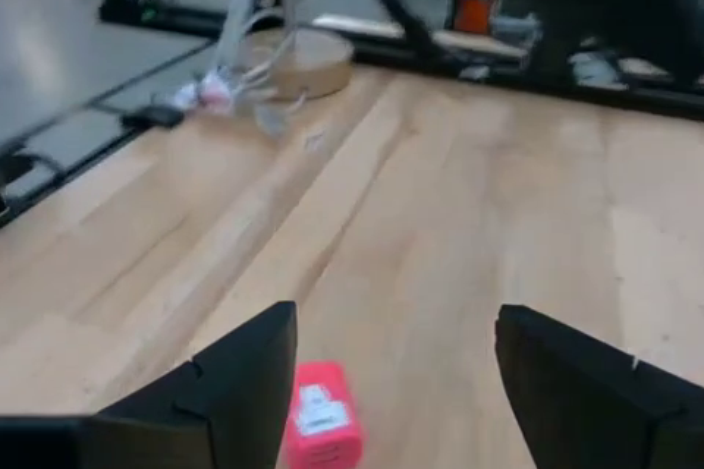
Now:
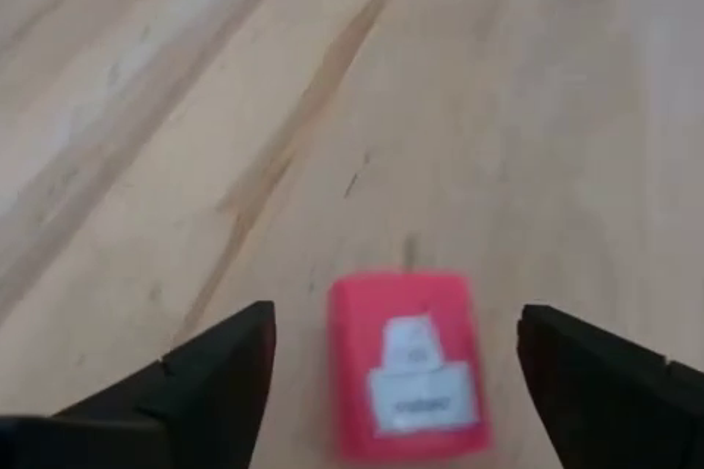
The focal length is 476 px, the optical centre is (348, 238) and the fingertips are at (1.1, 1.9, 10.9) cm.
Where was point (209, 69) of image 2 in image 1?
[225, 299]
